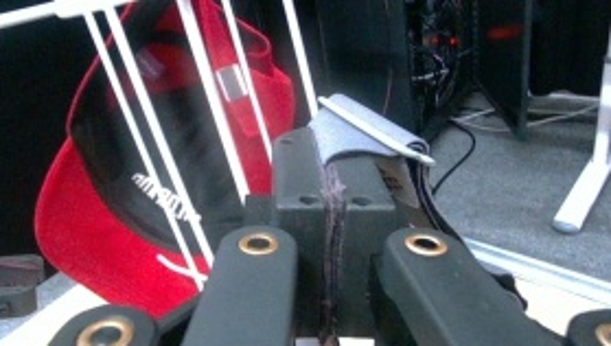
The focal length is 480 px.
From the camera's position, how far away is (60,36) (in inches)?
46.19

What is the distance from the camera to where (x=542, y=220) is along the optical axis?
1.49 meters

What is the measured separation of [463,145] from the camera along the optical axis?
191.7cm

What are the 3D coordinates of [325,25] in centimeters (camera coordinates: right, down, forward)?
(6.8, -53.2, 169.8)

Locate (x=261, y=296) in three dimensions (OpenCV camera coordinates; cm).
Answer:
(-0.6, 1.6, 6.3)

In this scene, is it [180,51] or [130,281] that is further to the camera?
[130,281]

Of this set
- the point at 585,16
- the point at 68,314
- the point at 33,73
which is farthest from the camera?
the point at 585,16

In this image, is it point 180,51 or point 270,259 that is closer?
point 270,259

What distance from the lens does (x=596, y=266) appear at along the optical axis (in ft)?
4.30

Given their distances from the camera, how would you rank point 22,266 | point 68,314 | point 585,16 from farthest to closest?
point 585,16, point 68,314, point 22,266

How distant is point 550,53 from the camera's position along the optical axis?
1.99 m

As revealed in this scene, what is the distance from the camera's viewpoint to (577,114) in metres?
1.93

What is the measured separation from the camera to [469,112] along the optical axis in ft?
6.93

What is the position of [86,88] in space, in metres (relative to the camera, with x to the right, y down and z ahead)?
(-0.157, -0.060, 0.325)

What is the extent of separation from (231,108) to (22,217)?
1154 mm

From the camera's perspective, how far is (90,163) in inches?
14.31

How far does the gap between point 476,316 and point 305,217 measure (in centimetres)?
3.1

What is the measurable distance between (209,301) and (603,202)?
171.3cm

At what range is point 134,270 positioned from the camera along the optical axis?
40.6cm

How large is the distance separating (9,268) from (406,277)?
427 millimetres

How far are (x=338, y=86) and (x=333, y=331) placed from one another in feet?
5.78

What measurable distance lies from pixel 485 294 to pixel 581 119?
7.031ft

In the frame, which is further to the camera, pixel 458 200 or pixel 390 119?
pixel 390 119
